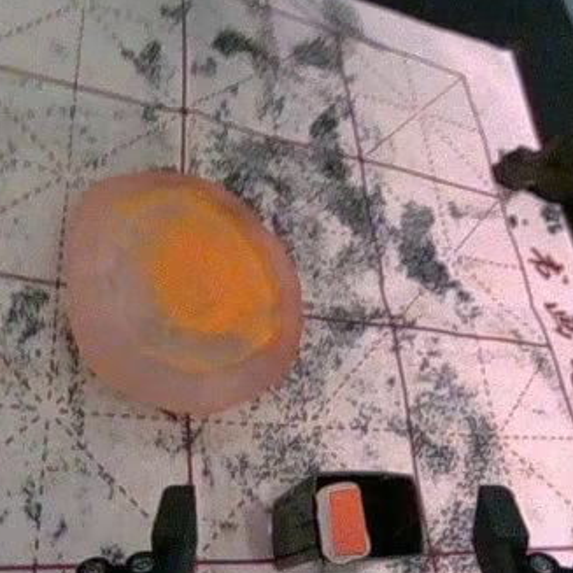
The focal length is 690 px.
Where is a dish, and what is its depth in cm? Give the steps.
Location: (102, 309)
Opposite edges: (65, 294), (300, 294)
Apparent size = 300 − 65 = 235 px
Real size ≈ 9.2 cm
Depth = focal length × real size / apparent size = 690 × 9.2 / 235 = 27.0 cm
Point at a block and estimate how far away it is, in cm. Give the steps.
Location: (347, 523)
Opposite edges: (335, 485), (349, 561)
Apparent size = √((349 − 335)² + (561 − 485)²) = 77 px
Real size ≈ 2.0 cm
Depth = focal length × real size / apparent size = 690 × 2.0 / 77 = 17.9 cm
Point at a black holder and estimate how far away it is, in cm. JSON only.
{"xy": [295, 528], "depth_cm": 23.5}
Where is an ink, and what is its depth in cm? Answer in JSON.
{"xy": [207, 281], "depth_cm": 26.9}
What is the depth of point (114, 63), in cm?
32.0
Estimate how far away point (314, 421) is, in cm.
27.9
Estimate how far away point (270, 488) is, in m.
0.256
